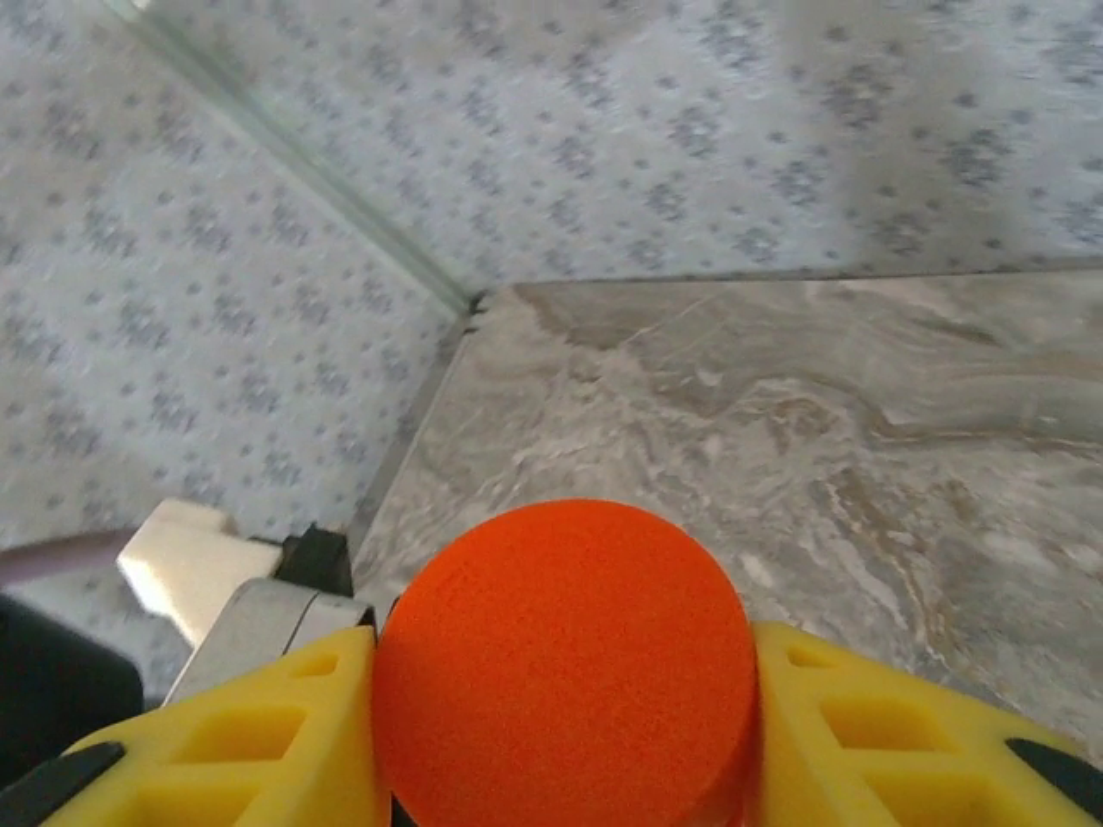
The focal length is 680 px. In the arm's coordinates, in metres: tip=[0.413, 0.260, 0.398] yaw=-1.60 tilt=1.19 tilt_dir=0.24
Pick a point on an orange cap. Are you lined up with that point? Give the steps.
Orange cap: pixel (564, 679)
Where the gripper would land if it went straight down: (561, 669)
Gap right in the picture ≈ 0.007 m
Gap up in the picture ≈ -0.005 m
Picture right, in the arm's axes = (cos(yaw), sin(yaw)) = (cos(-1.60), sin(-1.60)) = (-0.029, -1.000)
Picture up, in the arm's axes = (-sin(yaw), cos(yaw)) = (1.000, -0.029)
Move = gap right × picture right + gap up × picture up = 0.007 × (-0.029, -1.000) + (-0.005) × (1.000, -0.029) = (-0.005, -0.007) m
Target = tip + move = (0.413, 0.260) + (-0.005, -0.007) = (0.408, 0.253) m
Distance to move = √((-0.005)² + (-0.007)²) = 0.009 m
Lined up (within 0.02 m)? 0.009 < 0.02, so yes
